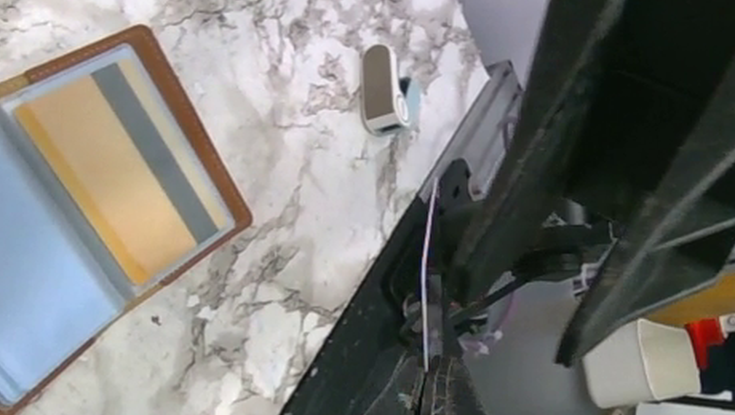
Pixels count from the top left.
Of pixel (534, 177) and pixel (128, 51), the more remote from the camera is pixel (128, 51).
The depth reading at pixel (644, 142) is 21 centimetres.
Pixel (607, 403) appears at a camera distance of 82 centimetres.
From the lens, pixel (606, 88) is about 21 centimetres away.
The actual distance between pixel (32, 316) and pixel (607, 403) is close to 72 centimetres.
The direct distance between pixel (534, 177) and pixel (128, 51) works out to 20 centimetres.
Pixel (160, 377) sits 33 centimetres from the camera.
